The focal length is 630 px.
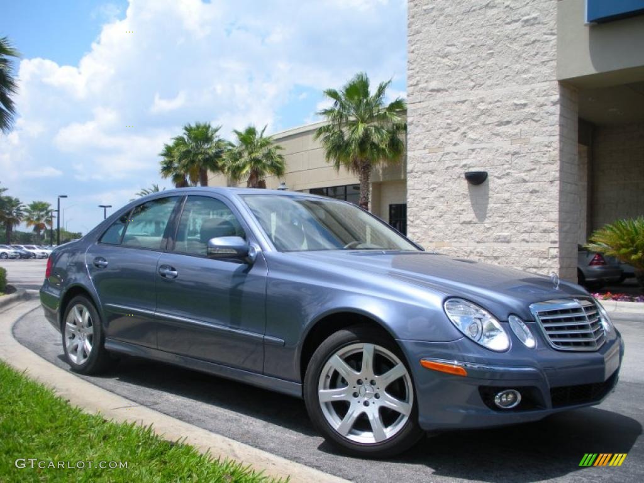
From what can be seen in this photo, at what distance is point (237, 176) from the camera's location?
107 feet

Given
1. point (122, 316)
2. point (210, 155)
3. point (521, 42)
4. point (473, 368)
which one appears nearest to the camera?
point (473, 368)

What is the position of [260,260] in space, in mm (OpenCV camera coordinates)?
(-409, 127, 4137)

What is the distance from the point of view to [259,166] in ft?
102

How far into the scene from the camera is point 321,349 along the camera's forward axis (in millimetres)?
3596

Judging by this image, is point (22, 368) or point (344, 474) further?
point (22, 368)

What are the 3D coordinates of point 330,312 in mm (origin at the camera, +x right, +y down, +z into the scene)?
(49, 412, 3619)

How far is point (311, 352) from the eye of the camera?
12.7 ft

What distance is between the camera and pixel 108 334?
5191 millimetres

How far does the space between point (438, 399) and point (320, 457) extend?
0.82 metres

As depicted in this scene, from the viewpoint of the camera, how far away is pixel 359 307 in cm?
349

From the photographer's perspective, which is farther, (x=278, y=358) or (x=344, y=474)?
(x=278, y=358)

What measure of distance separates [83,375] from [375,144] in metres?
19.8

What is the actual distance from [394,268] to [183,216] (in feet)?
6.44

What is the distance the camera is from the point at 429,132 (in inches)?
605

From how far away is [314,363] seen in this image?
3609mm

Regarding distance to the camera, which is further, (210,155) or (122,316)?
(210,155)

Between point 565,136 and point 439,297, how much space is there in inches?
458

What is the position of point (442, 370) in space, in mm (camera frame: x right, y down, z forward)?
(611, 656, 3184)

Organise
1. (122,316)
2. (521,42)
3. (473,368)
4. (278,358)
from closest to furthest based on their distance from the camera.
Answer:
(473,368)
(278,358)
(122,316)
(521,42)

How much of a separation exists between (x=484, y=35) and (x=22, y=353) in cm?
1220

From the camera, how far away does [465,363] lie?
10.3 feet

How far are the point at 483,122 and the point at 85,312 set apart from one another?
36.9 ft
